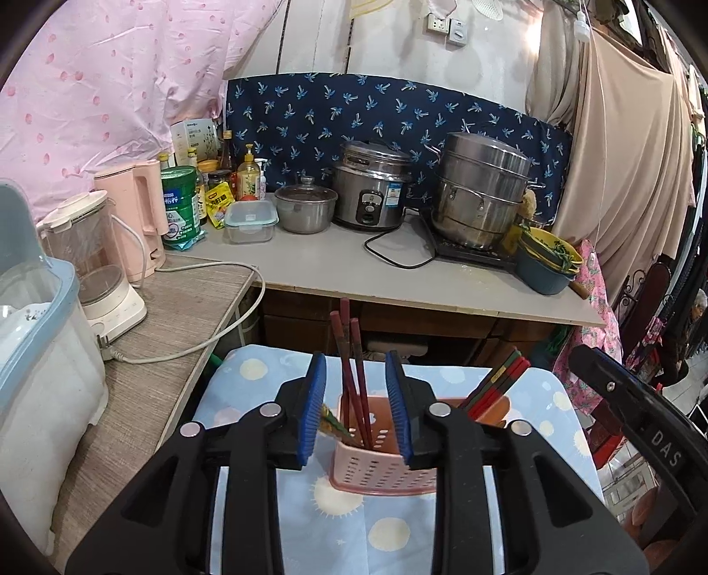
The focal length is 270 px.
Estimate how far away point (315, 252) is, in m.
0.702
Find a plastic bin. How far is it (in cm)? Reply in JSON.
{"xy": [249, 222], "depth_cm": 65.1}
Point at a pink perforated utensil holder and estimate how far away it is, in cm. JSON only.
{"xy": [379, 472], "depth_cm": 22.6}
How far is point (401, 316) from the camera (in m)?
0.730
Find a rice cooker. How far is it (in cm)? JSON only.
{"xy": [372, 174], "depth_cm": 73.3}
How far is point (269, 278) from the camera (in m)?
0.577
